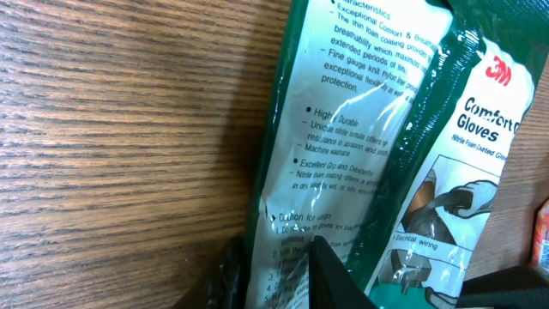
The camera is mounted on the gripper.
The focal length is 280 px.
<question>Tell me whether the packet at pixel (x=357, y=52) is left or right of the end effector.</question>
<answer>Right.</answer>
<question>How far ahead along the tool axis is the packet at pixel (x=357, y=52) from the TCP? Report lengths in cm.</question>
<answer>2.1 centimetres.</answer>
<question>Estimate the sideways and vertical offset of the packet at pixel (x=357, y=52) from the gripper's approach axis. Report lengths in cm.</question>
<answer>Right: 2.6 centimetres, up: 6.3 centimetres.</answer>
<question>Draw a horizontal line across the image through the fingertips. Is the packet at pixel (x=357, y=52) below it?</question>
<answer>No.</answer>
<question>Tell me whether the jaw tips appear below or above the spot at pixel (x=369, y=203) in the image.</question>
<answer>Below.</answer>
